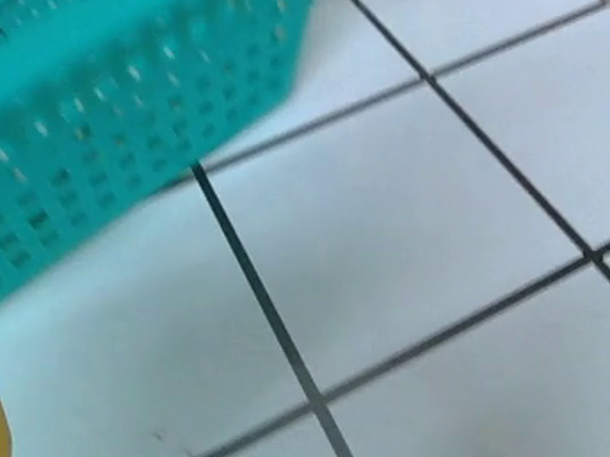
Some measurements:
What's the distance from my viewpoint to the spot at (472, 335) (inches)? 8.4 inches.
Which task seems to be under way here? The task isn't clear from this one photo, though it may involve the perforated container in view.
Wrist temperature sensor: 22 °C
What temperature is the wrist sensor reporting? 22 °C
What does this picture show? It shows part of a teal plastic basket with rows of holes, next to white tiles with dark grout lines.
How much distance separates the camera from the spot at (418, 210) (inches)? 9.6 inches.
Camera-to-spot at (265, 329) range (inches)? 8.8 inches.
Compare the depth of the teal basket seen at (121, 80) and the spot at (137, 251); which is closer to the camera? The teal basket seen at (121, 80).
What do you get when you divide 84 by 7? Dividing 84 by 7 gives 12.
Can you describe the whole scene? A teal, perforated plastic container fills the upper left of a slightly blurry view. The rest is mostly a surface of pale tiles separated by dark grout lines. A small bit of something yellow shows at the lower left edge.
